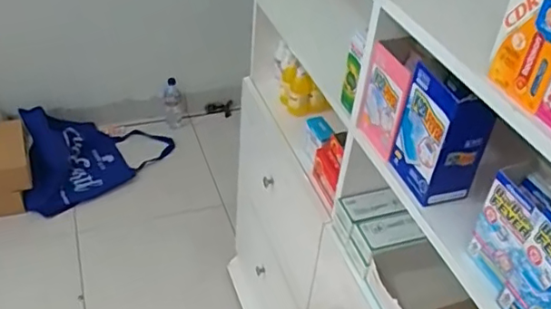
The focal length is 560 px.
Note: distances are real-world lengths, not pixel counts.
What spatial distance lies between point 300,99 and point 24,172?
106.5 cm

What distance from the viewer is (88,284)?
5.578 ft

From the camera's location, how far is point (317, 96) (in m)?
1.254

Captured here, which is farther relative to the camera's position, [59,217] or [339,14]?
[59,217]

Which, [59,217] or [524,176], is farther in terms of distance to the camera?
[59,217]

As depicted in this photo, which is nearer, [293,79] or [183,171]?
[293,79]

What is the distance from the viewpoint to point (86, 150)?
6.733 feet

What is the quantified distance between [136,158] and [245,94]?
819 millimetres

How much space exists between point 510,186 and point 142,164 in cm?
162.3

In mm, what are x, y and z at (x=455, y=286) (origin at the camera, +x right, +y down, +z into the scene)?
(289, 213, 906)

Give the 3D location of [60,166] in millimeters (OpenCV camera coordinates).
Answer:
(-724, 40, 1888)

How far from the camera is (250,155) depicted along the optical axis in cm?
148.4

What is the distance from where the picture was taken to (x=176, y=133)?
2286 mm

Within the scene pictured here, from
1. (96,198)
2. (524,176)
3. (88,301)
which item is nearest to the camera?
(524,176)

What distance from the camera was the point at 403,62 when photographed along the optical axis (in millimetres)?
812

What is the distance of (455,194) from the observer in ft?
2.446

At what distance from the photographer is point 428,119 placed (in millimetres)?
711

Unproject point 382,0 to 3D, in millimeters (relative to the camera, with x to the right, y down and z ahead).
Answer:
(141, -203, 739)

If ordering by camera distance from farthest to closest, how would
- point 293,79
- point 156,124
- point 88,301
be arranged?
point 156,124 > point 88,301 > point 293,79

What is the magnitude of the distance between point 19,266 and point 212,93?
0.930 m

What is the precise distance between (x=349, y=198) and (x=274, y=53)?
0.457m

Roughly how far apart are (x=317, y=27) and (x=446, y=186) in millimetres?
620

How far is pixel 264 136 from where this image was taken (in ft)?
4.712
